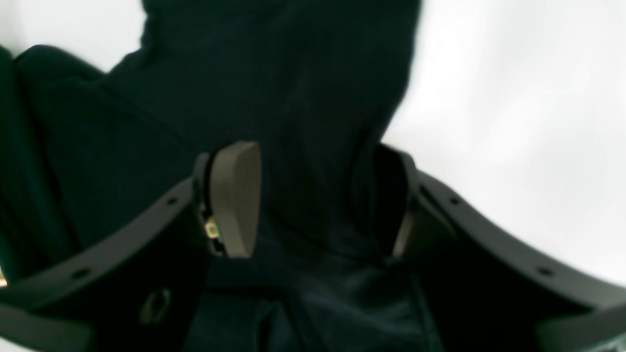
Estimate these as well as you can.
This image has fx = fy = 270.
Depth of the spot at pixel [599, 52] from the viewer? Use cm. 9.1 centimetres.
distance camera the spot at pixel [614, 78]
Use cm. 9.1 centimetres.
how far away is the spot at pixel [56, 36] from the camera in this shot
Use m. 0.199 metres.
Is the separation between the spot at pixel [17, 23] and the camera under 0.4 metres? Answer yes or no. Yes.
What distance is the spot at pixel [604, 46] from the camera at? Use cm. 9.0 centimetres.
